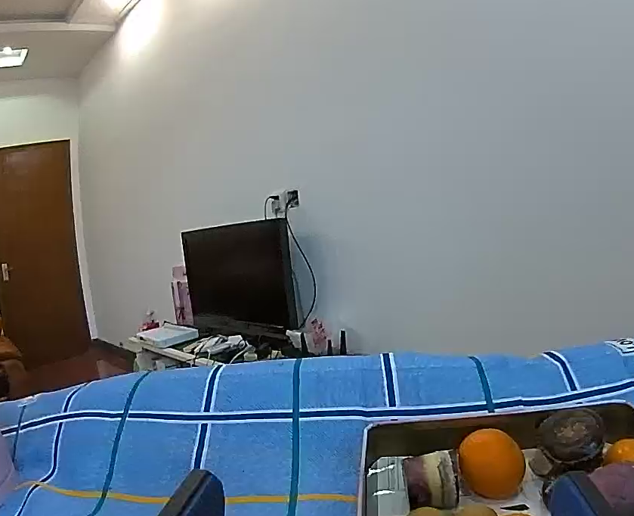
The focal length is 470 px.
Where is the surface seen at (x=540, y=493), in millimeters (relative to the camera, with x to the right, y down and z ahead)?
(145, 151, 250)

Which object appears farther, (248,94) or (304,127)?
(248,94)

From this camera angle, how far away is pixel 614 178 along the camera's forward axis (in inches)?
40.72

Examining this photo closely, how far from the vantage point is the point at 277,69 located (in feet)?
6.37

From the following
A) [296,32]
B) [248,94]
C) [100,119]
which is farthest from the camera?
[100,119]

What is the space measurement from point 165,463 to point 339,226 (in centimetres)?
148.3

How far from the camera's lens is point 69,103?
4066 millimetres

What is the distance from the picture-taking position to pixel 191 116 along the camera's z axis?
8.142 feet

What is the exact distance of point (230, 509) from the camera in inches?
11.04

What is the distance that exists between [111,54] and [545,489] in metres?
4.16

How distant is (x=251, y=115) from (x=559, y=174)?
1416mm

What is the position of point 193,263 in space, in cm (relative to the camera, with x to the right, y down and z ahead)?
(-62.3, 1.3, 230.8)

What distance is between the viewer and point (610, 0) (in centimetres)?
95.6

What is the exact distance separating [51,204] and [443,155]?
3918 millimetres

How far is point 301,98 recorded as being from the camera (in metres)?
1.85

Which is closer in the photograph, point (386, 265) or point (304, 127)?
point (386, 265)

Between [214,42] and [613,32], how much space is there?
1.93 meters

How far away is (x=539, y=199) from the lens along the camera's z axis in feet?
3.95

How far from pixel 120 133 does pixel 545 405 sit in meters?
3.58

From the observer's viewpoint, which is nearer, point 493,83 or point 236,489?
point 236,489

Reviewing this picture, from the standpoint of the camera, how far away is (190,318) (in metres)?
2.48

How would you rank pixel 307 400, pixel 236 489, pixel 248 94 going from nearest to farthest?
pixel 236 489 → pixel 307 400 → pixel 248 94

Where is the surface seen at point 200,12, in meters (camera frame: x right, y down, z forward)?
(-0.705, -1.440, 2.378)
